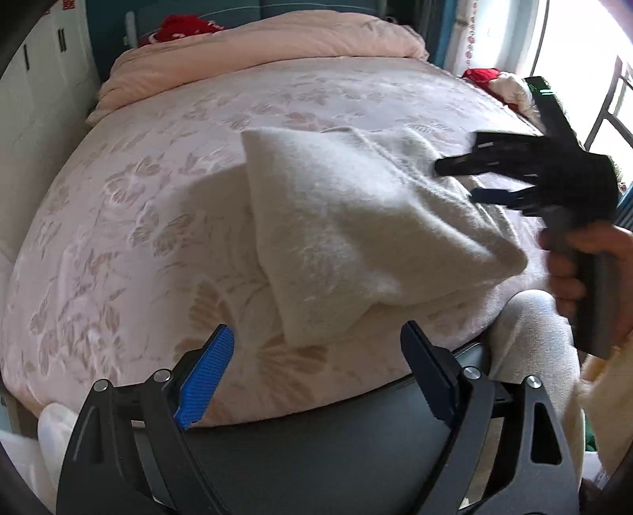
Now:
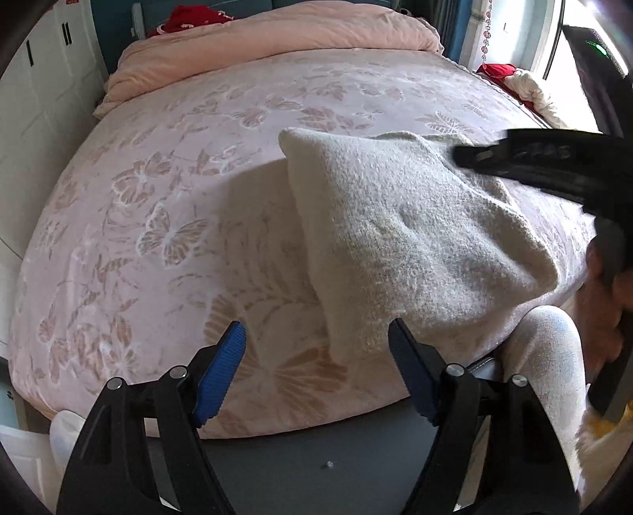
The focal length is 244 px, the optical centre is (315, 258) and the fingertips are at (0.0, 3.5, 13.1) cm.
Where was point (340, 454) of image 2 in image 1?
[328, 444]
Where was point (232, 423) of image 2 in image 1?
[215, 408]
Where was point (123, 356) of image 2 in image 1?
[111, 343]
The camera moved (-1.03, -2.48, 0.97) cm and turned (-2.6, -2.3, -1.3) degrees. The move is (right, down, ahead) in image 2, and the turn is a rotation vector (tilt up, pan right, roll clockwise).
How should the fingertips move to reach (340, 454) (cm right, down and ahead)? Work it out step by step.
Same point in image 1: (328, 444)
Lens distortion: too large to triangulate
Estimated depth ≈ 16.7 cm
Right of the camera ≈ 2.3 cm
Down from the camera ≈ 17.8 cm
Offset = (right, down, depth) - fingertips = (2.3, 17.8, 16.7) - (0.0, 3.5, 13.1) = (2.3, 14.3, 3.6) cm
Between the fingers? no
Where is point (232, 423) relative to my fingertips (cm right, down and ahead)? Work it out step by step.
Same point in image 1: (215, 408)
Lens distortion: too large to triangulate
Estimated depth ≈ 17.0 cm
Right of the camera ≈ -7.3 cm
Down from the camera ≈ 14.6 cm
Offset = (right, down, depth) - fingertips = (-7.3, 14.6, 17.0) - (0.0, 3.5, 13.1) = (-7.3, 11.1, 3.9) cm
Between the fingers? no
